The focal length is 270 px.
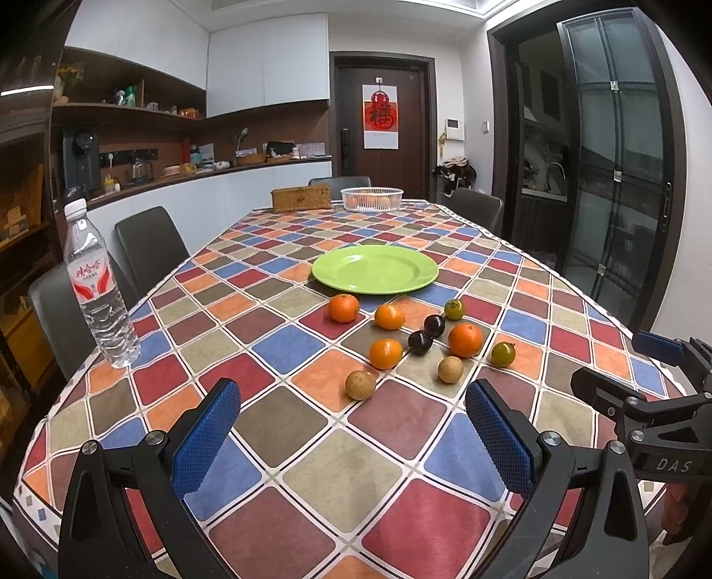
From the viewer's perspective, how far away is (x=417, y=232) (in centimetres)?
74.1

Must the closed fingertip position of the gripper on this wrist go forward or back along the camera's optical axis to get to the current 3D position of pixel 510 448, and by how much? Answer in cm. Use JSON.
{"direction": "back", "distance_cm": 6.4}

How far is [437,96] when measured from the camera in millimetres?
1914

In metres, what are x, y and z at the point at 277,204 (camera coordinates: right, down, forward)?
(-0.322, -0.415, 1.077)

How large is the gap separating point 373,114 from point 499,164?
4.116 feet

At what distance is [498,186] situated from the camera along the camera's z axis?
5.809 feet

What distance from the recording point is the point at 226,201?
6.315ft

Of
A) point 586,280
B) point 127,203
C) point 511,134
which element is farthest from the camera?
point 511,134

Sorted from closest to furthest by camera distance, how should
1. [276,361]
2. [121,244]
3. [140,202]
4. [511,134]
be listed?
[276,361]
[121,244]
[140,202]
[511,134]

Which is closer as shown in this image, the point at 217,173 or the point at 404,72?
the point at 217,173

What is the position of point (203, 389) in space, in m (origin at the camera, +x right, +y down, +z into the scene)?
(-0.156, 0.091, 0.246)

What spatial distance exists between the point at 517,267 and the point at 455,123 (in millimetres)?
2282

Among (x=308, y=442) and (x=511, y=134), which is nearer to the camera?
(x=308, y=442)

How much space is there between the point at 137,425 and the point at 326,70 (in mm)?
2332

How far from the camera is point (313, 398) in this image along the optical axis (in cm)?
24.2

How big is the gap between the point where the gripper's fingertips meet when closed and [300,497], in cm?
11.3

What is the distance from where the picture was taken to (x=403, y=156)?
236.1cm

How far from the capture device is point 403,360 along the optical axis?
285 millimetres

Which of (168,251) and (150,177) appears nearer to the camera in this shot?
(168,251)

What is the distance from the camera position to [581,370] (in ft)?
0.367

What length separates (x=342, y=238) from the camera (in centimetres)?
69.0

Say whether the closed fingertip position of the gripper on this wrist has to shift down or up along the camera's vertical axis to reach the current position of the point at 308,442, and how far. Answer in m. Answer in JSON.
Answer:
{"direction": "down", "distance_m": 0.079}

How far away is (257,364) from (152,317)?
256 millimetres

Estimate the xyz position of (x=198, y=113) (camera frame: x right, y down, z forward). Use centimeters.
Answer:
(-128.8, -157.5, 159.7)

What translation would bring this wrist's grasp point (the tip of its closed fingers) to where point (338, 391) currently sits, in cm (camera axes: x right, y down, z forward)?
(-1.3, 4.9, 12.0)

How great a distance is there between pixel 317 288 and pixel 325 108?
7.297 ft

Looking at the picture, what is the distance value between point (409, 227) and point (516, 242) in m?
1.724
